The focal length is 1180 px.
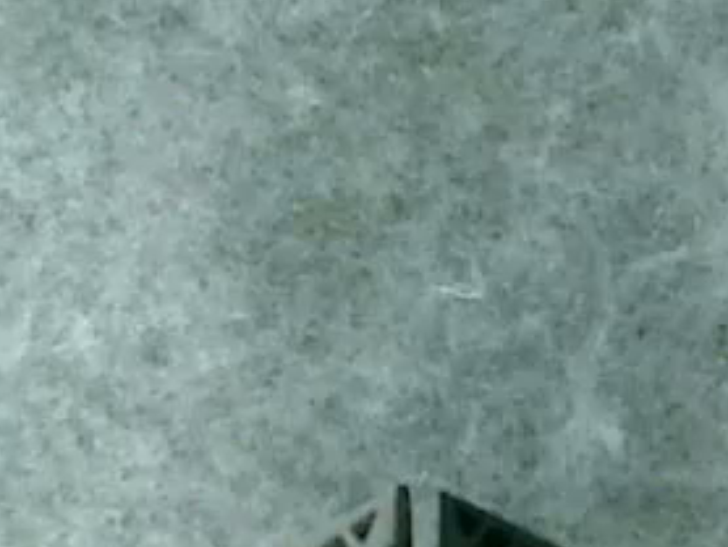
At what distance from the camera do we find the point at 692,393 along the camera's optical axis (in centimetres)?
14.2

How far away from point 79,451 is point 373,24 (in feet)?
0.209

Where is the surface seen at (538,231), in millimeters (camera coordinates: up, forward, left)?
(5, 145, -21)

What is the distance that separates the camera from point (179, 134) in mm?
151

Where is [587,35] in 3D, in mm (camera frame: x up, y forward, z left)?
(29, 145, -28)

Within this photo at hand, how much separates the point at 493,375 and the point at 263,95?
4.5cm

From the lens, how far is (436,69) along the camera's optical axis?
0.484 feet

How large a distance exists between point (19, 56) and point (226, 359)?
45 mm

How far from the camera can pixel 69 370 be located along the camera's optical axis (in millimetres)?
152

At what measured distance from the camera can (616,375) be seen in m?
0.144

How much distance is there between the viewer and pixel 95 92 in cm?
15.3

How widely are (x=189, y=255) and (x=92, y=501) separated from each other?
3.3cm

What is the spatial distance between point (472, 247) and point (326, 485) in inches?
1.37

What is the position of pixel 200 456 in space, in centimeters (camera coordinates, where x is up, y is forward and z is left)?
(-2.3, 15.0, 2.0)

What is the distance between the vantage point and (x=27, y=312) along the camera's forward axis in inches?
6.03

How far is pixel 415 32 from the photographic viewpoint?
0.485ft

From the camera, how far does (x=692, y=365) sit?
14.3 centimetres
